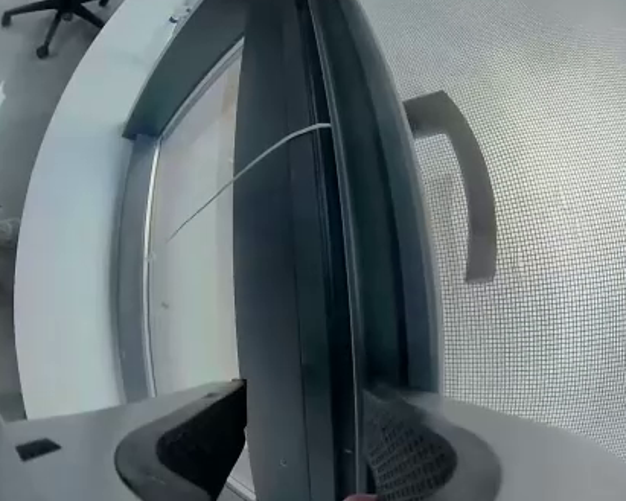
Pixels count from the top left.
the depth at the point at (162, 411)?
6.0cm
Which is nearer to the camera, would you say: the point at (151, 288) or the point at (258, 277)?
the point at (258, 277)
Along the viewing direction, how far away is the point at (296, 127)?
13.8cm
